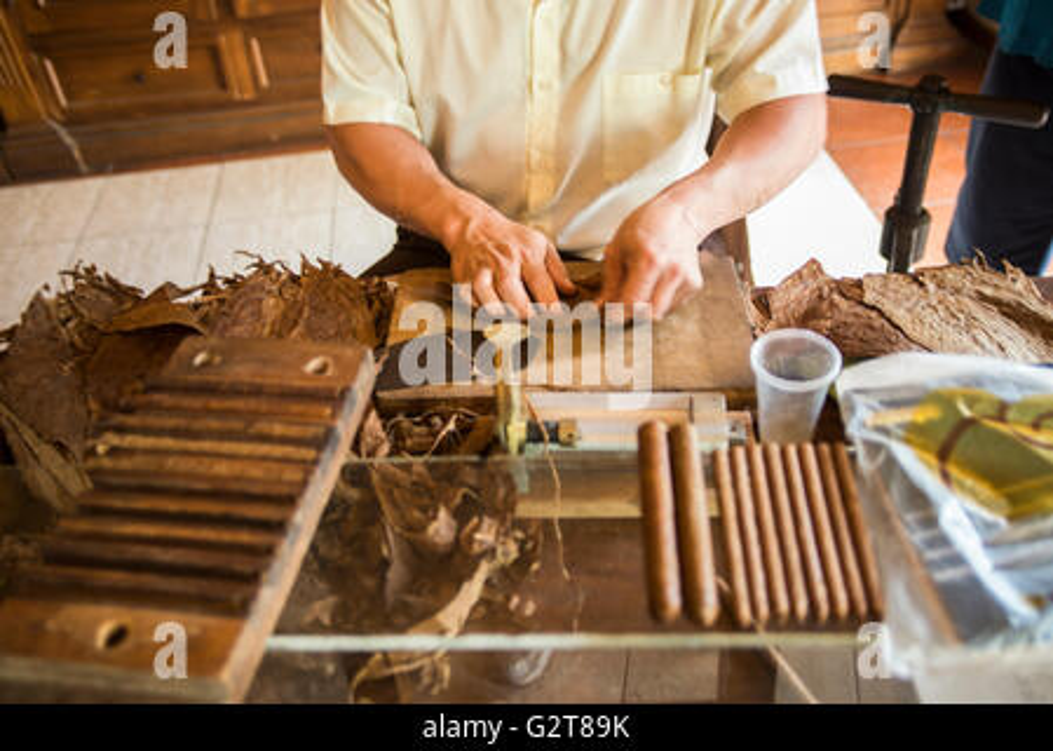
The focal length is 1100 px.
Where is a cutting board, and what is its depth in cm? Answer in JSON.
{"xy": [674, 341], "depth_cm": 104.8}
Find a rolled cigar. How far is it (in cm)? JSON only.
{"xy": [693, 529], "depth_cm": 76.3}
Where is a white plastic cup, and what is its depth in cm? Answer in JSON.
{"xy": [791, 383], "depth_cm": 91.1}
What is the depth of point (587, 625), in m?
0.809
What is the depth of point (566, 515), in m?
0.891
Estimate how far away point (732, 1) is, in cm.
127.4
